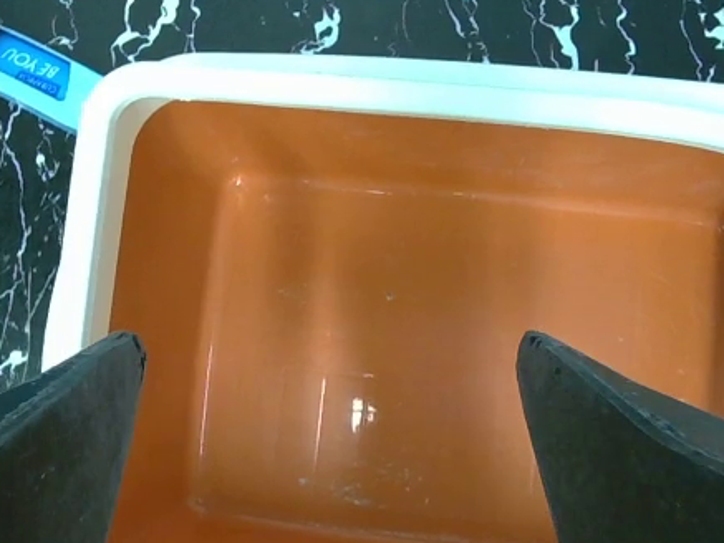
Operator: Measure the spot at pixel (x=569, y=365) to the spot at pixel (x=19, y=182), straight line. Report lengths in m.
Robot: 0.405m
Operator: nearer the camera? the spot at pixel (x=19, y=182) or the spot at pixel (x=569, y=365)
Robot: the spot at pixel (x=569, y=365)
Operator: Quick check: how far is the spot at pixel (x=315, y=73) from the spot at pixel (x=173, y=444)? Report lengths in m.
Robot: 0.232m
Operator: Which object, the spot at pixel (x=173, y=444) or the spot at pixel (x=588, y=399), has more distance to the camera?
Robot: the spot at pixel (x=173, y=444)
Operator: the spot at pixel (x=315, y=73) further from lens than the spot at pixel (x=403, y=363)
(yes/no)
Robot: no
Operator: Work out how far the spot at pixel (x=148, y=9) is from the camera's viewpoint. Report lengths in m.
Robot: 0.422m
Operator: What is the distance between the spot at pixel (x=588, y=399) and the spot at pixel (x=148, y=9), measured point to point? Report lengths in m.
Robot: 0.410m
